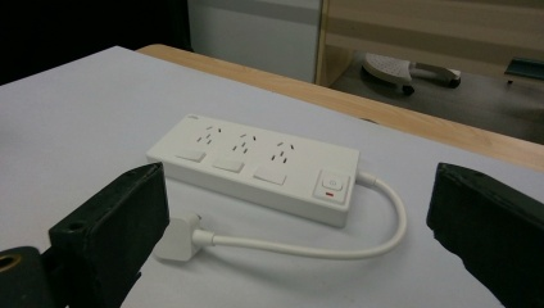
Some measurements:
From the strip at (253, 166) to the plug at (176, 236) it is 98 millimetres.
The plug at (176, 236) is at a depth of 212 millimetres.
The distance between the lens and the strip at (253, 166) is 274 millimetres.
